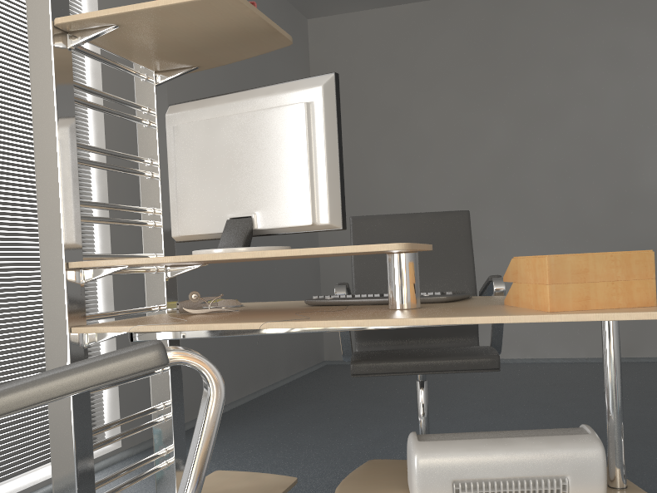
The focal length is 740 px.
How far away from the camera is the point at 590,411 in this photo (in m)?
3.90

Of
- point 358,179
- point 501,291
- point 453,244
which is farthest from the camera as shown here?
point 358,179

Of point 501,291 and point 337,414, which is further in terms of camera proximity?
point 337,414

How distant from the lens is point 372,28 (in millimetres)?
6283

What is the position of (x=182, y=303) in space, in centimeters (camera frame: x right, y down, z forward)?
(-43, 17, 215)

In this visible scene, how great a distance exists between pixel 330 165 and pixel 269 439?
224 centimetres

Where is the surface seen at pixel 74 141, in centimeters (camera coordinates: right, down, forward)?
(-63, -26, 185)

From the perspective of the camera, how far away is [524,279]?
164 cm

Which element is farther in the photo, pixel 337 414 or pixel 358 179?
pixel 358 179

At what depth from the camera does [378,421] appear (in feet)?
12.9

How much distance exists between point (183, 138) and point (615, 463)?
1347 millimetres

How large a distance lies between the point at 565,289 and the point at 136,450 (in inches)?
102

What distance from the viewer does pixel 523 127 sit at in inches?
232

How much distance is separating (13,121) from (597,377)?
154 inches

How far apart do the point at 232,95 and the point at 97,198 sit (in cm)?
178

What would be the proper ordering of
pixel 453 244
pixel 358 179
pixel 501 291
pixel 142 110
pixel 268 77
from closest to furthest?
pixel 142 110 < pixel 501 291 < pixel 453 244 < pixel 268 77 < pixel 358 179

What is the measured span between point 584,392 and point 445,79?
2854mm

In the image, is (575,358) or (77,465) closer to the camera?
(77,465)

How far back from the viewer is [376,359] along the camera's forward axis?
7.86 feet

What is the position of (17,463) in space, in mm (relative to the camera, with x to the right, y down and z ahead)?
(-1219, 852, 2870)

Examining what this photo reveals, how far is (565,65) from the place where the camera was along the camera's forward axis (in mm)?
5813

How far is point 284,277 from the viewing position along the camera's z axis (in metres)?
5.56

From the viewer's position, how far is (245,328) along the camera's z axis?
5.36ft
